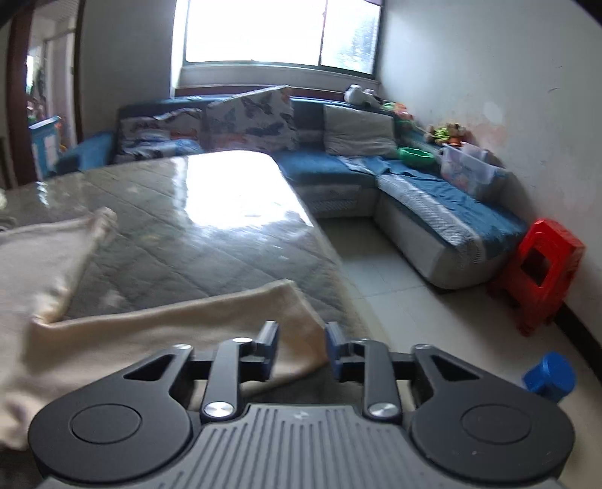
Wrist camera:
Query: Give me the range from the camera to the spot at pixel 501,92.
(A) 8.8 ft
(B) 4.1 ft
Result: B
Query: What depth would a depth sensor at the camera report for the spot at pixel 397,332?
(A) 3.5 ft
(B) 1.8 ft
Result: A
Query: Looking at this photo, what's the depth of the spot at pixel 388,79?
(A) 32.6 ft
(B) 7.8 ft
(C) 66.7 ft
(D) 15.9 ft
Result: B
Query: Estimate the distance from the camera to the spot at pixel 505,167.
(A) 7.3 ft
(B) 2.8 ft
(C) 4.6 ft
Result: C
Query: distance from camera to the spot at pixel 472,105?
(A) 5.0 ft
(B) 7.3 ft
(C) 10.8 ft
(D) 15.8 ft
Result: A
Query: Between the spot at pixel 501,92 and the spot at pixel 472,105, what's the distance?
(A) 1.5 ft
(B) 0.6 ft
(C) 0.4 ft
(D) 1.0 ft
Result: D
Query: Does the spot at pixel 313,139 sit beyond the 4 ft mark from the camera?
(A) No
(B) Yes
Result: B
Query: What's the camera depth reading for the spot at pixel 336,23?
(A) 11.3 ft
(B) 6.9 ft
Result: B
